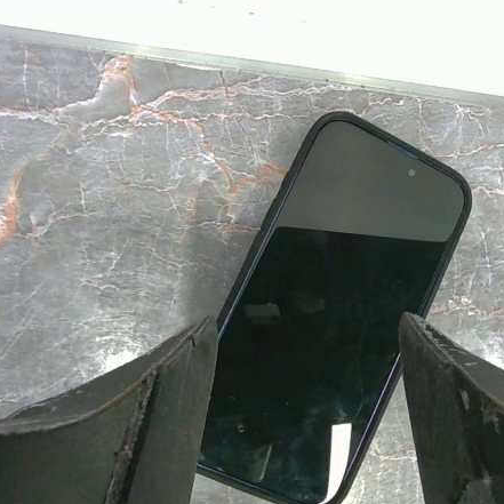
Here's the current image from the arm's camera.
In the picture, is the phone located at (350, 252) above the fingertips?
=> Yes.
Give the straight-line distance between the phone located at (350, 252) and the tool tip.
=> The phone located at (350, 252) is 4.3 cm away.
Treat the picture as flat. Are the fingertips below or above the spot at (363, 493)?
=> In the picture, the fingertips are above the spot at (363, 493).
